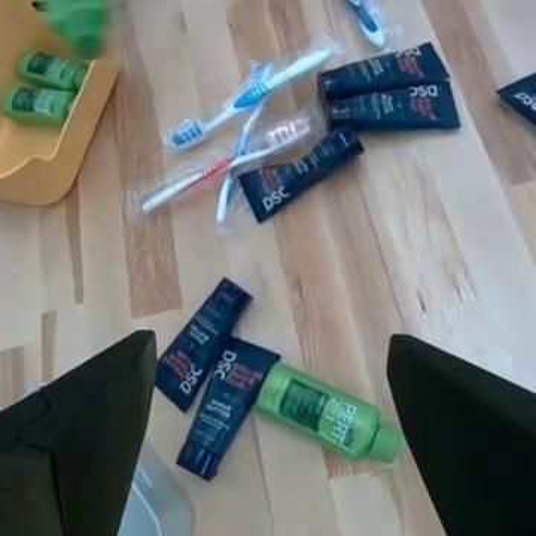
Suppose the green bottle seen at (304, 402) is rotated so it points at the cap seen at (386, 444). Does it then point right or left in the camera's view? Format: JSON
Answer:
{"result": "right"}
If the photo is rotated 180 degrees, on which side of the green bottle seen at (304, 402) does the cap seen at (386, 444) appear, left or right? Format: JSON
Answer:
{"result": "left"}
